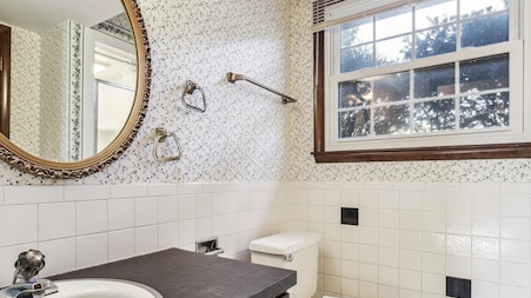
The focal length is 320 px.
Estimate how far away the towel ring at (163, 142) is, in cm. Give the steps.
Edge pixels: (161, 127), (161, 162)
True size ≈ 14.8 cm
Size in pixels = 162 − 127 = 35 px
Depth = focal length × true size / size in pixels = 320 × 14.8 / 35 = 135.3 cm
